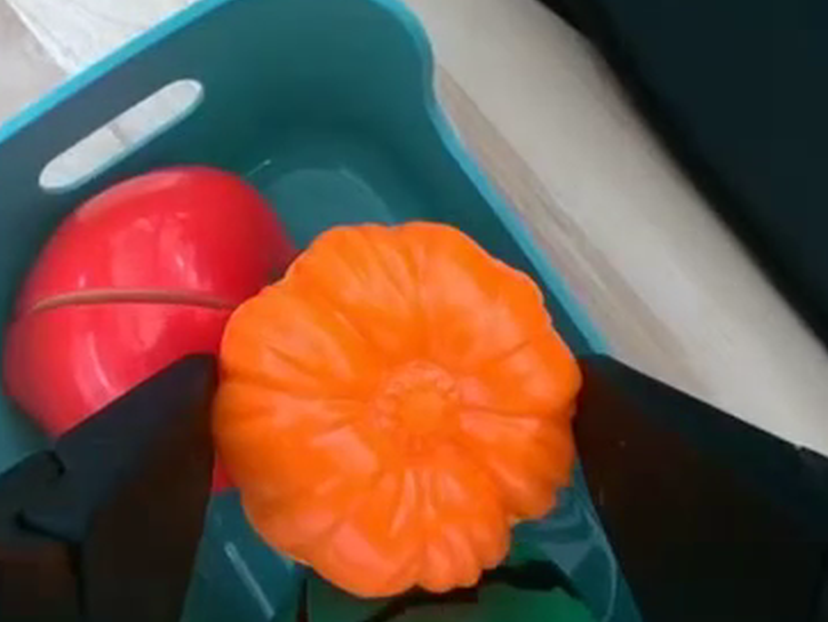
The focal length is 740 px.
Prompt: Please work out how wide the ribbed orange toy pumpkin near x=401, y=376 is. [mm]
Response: 50 mm

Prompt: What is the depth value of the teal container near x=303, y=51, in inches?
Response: 5.5 in

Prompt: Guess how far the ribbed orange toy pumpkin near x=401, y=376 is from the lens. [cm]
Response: 9.9 cm

